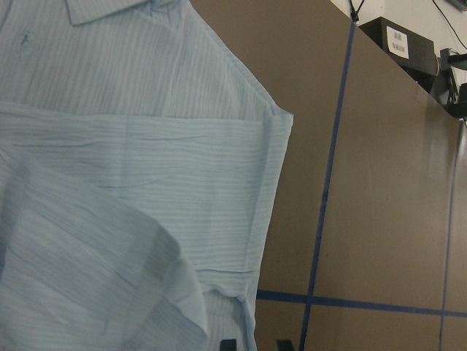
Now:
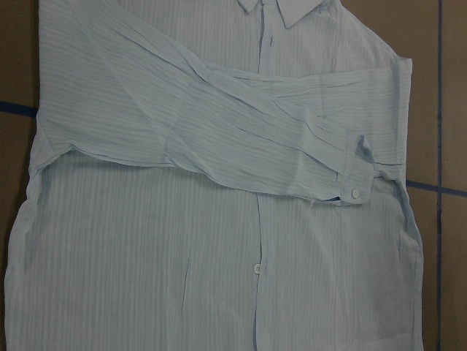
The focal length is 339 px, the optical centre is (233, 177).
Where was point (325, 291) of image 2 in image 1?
out of view
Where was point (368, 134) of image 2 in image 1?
[205, 223]
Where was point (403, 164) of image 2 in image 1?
[254, 271]
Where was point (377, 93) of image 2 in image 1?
[233, 157]
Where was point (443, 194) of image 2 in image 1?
[313, 305]
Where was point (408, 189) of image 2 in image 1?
[260, 306]
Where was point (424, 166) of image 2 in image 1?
[291, 268]
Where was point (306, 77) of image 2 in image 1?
[98, 116]
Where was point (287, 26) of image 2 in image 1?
[75, 22]
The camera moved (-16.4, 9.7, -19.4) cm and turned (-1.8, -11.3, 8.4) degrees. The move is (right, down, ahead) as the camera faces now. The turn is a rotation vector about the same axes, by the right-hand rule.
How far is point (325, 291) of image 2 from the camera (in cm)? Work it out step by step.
Match in image 1: out of view, so can't triangulate
Estimated depth ~ 46.0 cm
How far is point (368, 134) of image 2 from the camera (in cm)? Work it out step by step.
Match in image 1: (205, 223)
Lens distortion: small
Corrected for the turn = (205, 223) rotated by (1.8, 11.3, -8.4) degrees = (278, 211)
Shift in x = 278 - 368 = -90 px
Pixels from centre = 278 - 233 = 45 px
Depth = (focal length * move right - pixels from centre * move ahead) / shift = (339 * (-16.4) - 45 * (-19.4)) / (-90) = (-5559.6 - (-873)) / (-90) = -4686.6 / (-90) = 52.1 cm
